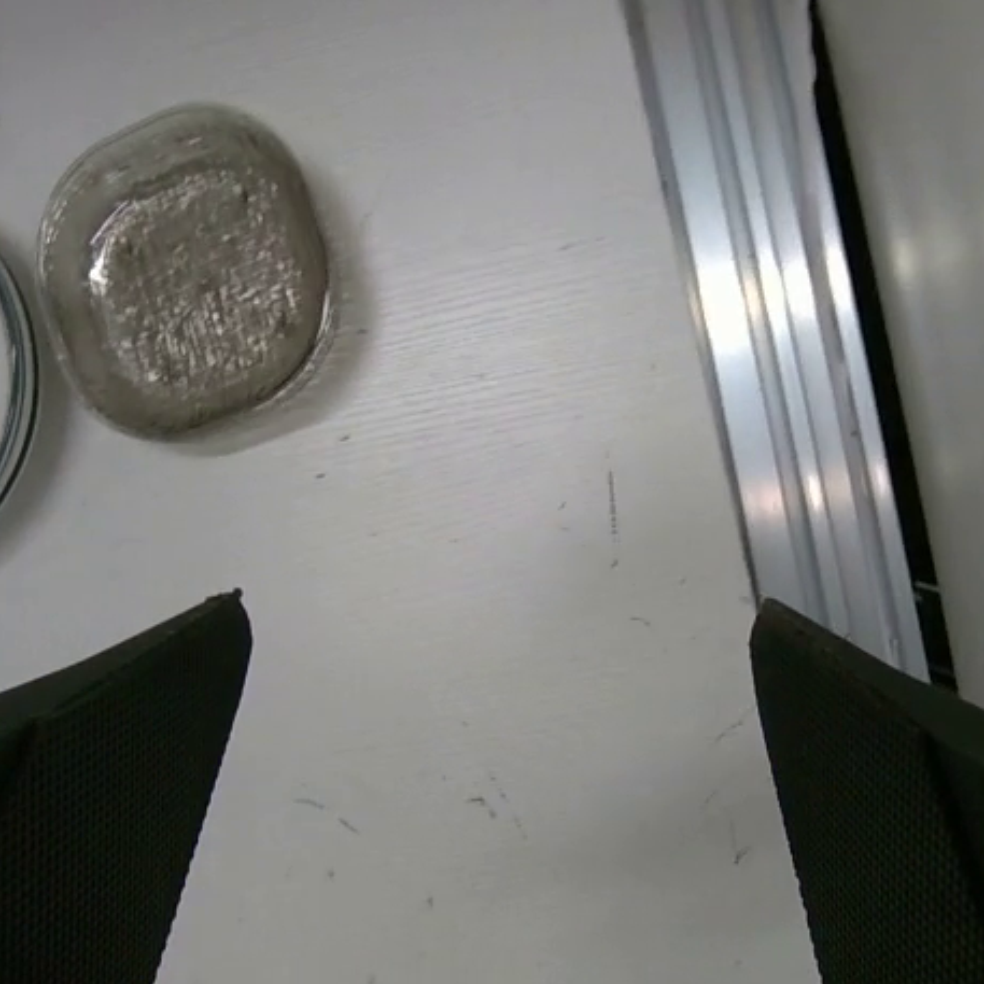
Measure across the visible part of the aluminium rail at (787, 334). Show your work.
Real span ≈ 7.1 cm
Endpoints: (704, 349), (861, 321)
Span in pixels = √((861 − 704)² + (349 − 321)²) = 159 px
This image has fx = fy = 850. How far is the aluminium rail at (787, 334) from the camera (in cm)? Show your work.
Distance = focal length × real span ÷ span in pixels = 850 × 7.1 ÷ 159 = 38.0 cm
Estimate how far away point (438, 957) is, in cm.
40.7
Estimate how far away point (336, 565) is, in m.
0.412
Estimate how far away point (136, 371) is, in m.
0.413
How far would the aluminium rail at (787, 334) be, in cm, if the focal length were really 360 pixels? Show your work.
Distance = focal length × real span ÷ span in pixels = 360 × 7.1 ÷ 159 = 16.1 cm
